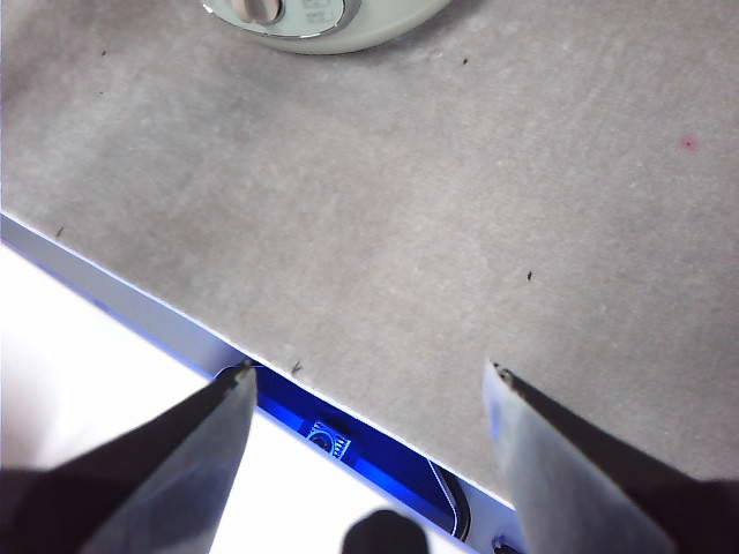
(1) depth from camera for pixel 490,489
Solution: 30.3 centimetres
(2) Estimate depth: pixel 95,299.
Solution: 38.6 centimetres
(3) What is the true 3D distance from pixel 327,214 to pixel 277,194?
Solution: 4.2 centimetres
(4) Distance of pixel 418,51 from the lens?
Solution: 38.8 centimetres
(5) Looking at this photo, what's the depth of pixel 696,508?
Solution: 6.3 centimetres
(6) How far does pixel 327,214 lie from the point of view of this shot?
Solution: 36.8 centimetres
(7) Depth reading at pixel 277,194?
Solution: 37.8 centimetres
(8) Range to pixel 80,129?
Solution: 42.2 centimetres
